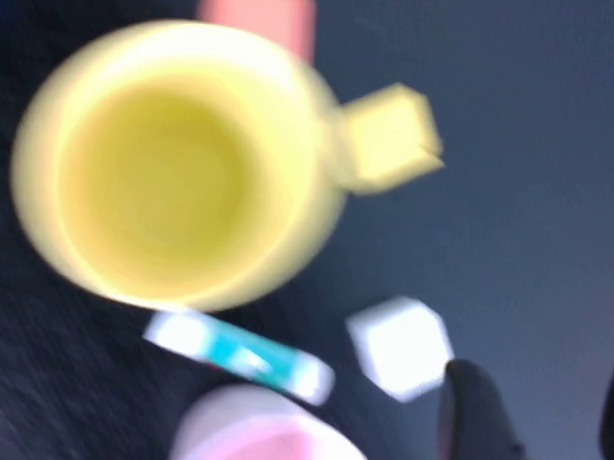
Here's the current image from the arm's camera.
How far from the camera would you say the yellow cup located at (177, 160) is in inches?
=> Close to 10.4 inches.
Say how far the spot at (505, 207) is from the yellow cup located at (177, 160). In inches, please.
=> Approximately 6.6 inches.
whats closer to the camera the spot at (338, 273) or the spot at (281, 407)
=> The spot at (281, 407) is nearer.
